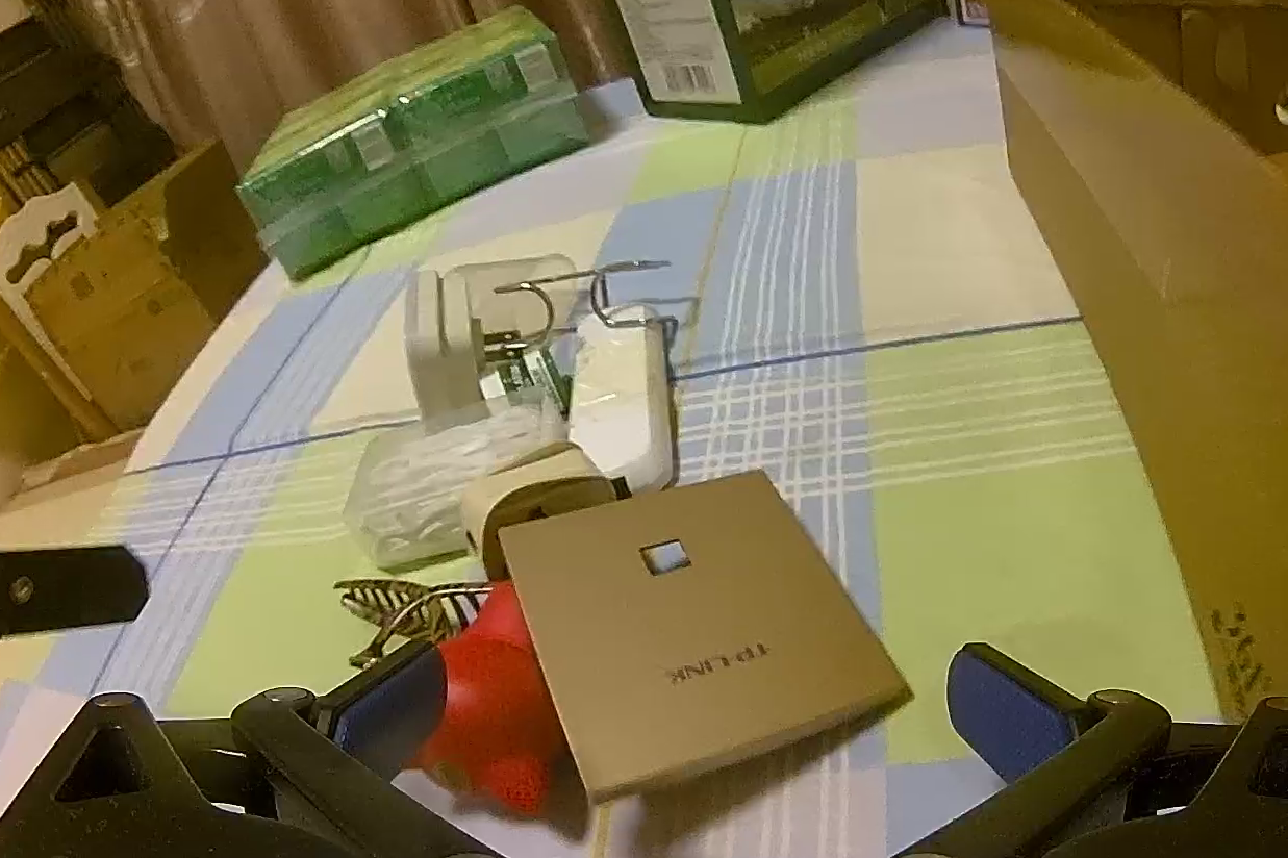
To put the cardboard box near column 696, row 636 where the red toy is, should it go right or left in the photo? left
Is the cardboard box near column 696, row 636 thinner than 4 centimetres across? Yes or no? no
